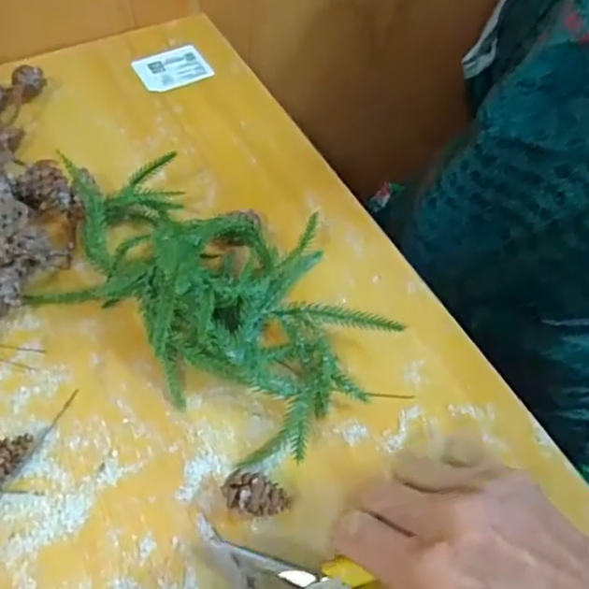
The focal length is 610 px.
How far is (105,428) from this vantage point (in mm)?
341

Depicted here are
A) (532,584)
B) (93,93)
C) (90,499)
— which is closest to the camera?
(532,584)

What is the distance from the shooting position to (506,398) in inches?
14.26

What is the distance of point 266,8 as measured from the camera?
24.73 inches

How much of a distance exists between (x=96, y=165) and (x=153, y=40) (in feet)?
0.569

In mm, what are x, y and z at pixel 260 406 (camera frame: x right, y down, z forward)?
(-20, 65, 353)

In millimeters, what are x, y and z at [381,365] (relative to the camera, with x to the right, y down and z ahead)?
(54, 44, 374)

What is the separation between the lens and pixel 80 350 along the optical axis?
0.369 meters

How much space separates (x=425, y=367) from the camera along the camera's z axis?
37.0cm

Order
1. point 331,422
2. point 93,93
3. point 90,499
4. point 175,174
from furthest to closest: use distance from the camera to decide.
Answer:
point 93,93 > point 175,174 > point 331,422 > point 90,499

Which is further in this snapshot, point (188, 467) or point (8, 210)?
point (8, 210)

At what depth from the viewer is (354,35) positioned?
711 millimetres

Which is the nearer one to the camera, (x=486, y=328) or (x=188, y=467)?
(x=188, y=467)

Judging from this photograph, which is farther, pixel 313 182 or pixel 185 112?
pixel 185 112

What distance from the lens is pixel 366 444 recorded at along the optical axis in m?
0.342

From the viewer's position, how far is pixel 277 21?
64.3 cm

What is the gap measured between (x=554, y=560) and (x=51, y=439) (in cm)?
25.7

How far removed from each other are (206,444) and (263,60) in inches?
18.68

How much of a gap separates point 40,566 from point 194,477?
0.085 metres

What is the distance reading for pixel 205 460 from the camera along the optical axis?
0.333 meters

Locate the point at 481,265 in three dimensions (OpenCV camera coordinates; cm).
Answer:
(18.4, -2.8, 59.8)

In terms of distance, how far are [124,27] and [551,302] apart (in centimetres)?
47.0

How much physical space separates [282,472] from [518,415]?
0.143 metres
